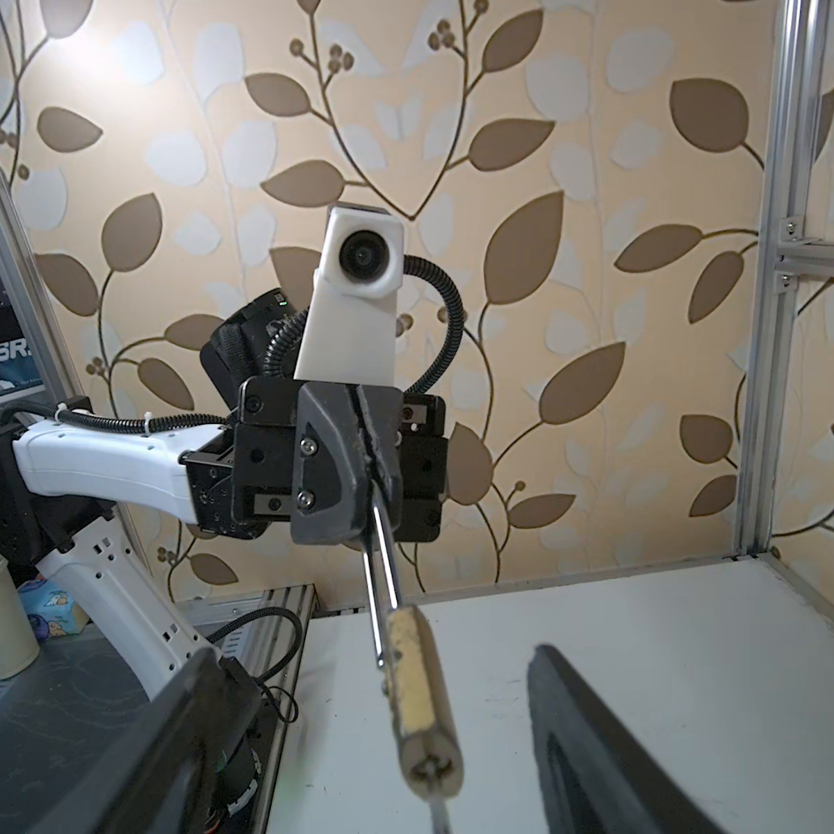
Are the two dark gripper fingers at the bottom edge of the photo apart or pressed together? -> Apart
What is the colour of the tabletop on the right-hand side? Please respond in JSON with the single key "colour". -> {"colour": "white"}
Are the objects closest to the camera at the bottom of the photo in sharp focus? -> No, the objects closest to the camera appear blurred.
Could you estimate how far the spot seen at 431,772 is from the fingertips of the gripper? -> The gap is 1.2 in.
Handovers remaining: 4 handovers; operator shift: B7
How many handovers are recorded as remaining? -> There are 4 handovers remaining.
